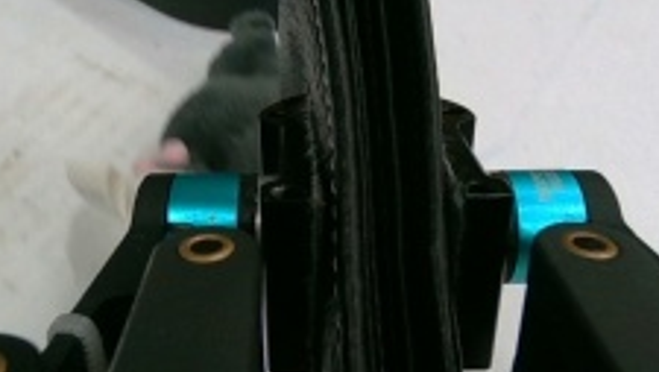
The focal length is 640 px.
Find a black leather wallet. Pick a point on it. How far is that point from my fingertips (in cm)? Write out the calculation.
Where the fingertips would meet: at (359, 221), depth ≈ 11.2 cm
Black leather wallet: at (355, 21), depth ≈ 8.8 cm
Ahead = object depth − fingertip depth = 8.8 − 11.2 = -2.4 cm
Right of the fingertips ≈ -0.2 cm
Down from the fingertips ≈ -2.9 cm
Straight-line distance = √(ahead² + right² + down²) = √((-2.4)² + (-0.2)² + (-2.9)²) = 3.8 cm
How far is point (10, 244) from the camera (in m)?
0.234
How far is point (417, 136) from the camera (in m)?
0.085
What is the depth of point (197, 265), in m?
0.075
